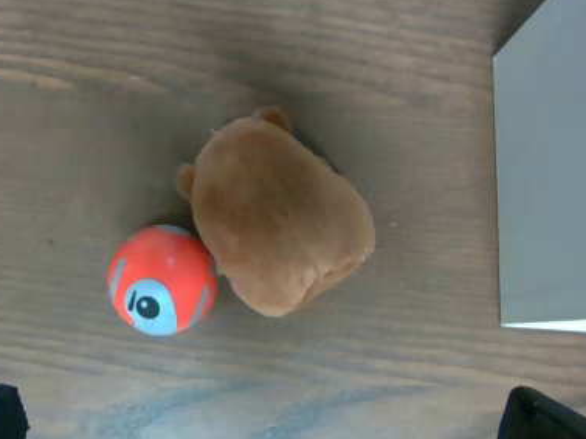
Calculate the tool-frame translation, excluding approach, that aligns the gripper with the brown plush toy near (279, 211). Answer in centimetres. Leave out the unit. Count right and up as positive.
(1.2, -2.0)

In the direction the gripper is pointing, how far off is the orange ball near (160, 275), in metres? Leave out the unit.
0.146

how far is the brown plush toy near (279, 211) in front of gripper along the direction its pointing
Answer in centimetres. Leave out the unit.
14.2

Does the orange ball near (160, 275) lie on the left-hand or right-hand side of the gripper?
left

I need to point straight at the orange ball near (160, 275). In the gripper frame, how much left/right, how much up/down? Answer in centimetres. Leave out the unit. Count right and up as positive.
(-4.7, -5.7)

